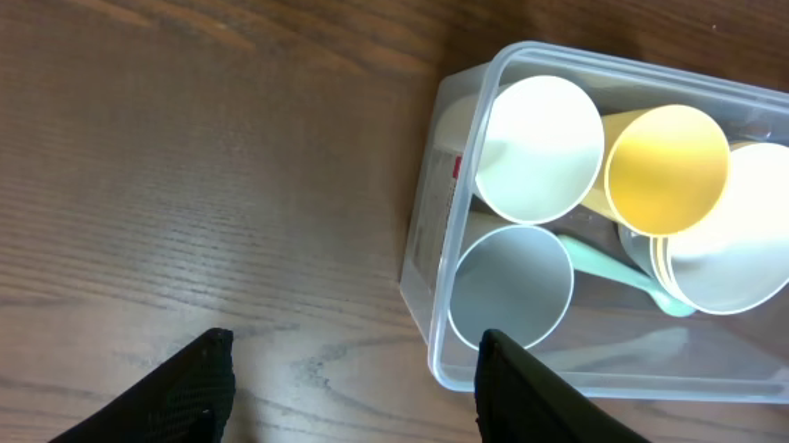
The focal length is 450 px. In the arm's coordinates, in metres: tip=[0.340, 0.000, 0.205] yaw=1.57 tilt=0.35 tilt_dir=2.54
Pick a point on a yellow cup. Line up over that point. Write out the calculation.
Yellow cup: at (657, 190)
Spot straight below the gripper: (282, 188)
Error right in the image ≈ 0.224 m
Error up in the image ≈ 0.005 m
Image right, in the arm's axes = (cos(yaw), sin(yaw)) = (cos(1.57), sin(1.57)) = (0.001, 1.000)
Image up, in the arm's axes = (-sin(yaw), cos(yaw)) = (-1.000, 0.001)
Move = error right · image right + error up · image up = 0.224 · (0.001, 1.000) + 0.005 · (-1.000, 0.001) = (-0.005, 0.224) m
Goal = tip + move = (0.340, 0.000) + (-0.005, 0.224) = (0.335, 0.224) m
Distance to move = √((-0.005)² + 0.224²) = 0.224 m
Already lined up (within 0.02 m)? 0.224 ≥ 0.02, so no
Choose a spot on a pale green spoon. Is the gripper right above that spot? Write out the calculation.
Pale green spoon: at (589, 260)
Spot straight below the gripper: (282, 188)
Error right in the image ≈ 0.235 m
Error up in the image ≈ -0.061 m
Image right, in the arm's axes = (cos(yaw), sin(yaw)) = (cos(1.57), sin(1.57)) = (0.001, 1.000)
Image up, in the arm's axes = (-sin(yaw), cos(yaw)) = (-1.000, 0.001)
Move = error right · image right + error up · image up = 0.235 · (0.001, 1.000) + (-0.061) · (-1.000, 0.001) = (0.061, 0.235) m
Goal = tip + move = (0.340, 0.000) + (0.061, 0.235) = (0.401, 0.235) m
Distance to move = √(0.061² + 0.235²) = 0.243 m
Lined up (within 0.02 m)? 0.243 ≥ 0.02, so no
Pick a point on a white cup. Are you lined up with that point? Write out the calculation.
White cup: at (513, 288)
Spot straight below the gripper: (282, 188)
Error right in the image ≈ 0.141 m
Error up in the image ≈ -0.059 m
Image right, in the arm's axes = (cos(yaw), sin(yaw)) = (cos(1.57), sin(1.57)) = (0.001, 1.000)
Image up, in the arm's axes = (-sin(yaw), cos(yaw)) = (-1.000, 0.001)
Move = error right · image right + error up · image up = 0.141 · (0.001, 1.000) + (-0.059) · (-1.000, 0.001) = (0.059, 0.141) m
Goal = tip + move = (0.340, 0.000) + (0.059, 0.141) = (0.399, 0.141) m
Distance to move = √(0.059² + 0.141²) = 0.153 m
Lined up (within 0.02 m)? 0.153 ≥ 0.02, so no
